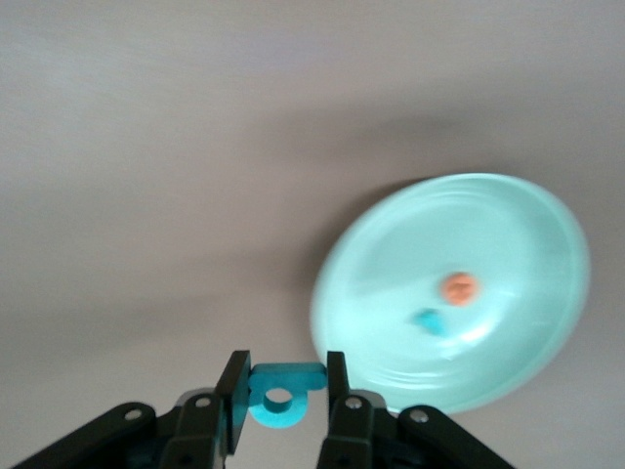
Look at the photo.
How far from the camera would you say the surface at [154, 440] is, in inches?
4.2
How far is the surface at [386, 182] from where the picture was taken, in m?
0.260
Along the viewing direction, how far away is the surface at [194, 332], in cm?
28.9
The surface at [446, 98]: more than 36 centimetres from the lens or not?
no
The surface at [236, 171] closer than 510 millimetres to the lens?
yes
